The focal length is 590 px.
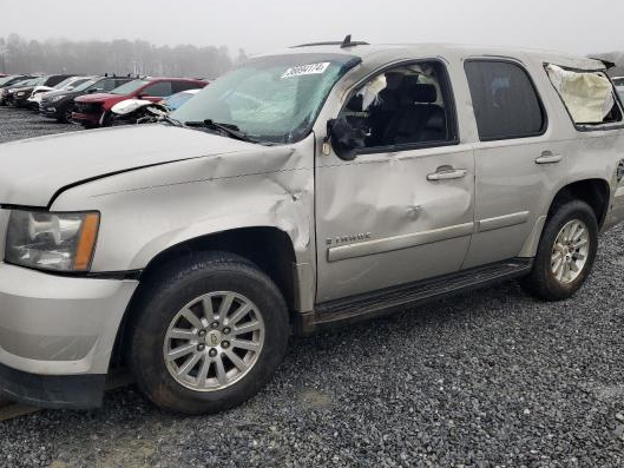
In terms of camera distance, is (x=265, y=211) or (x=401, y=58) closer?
(x=265, y=211)

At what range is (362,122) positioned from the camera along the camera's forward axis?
345 centimetres

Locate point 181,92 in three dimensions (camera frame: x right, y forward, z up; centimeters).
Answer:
(-311, 1396, 336)

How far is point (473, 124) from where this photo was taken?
3683mm

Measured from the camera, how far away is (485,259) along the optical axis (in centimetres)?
395

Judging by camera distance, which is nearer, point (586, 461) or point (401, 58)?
point (586, 461)

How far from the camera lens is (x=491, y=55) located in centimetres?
393

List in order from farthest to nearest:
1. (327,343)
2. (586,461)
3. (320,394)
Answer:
1. (327,343)
2. (320,394)
3. (586,461)

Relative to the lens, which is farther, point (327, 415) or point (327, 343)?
point (327, 343)

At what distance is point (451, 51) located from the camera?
3711 millimetres

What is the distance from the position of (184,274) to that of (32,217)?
69cm

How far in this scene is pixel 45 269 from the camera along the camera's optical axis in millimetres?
2469

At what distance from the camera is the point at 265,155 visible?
2868mm

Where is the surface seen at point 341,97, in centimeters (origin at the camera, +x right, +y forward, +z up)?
(16, 316, 73)

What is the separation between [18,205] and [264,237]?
1.17 metres

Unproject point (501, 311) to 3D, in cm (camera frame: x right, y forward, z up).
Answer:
(140, 441, -57)

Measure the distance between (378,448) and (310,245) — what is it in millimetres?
1020

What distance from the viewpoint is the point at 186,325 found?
284cm

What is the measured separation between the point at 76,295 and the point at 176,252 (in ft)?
1.85

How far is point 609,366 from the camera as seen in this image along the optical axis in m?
3.61

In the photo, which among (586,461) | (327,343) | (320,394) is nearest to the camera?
(586,461)

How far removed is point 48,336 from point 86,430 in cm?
63

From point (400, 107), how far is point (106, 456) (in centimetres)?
253
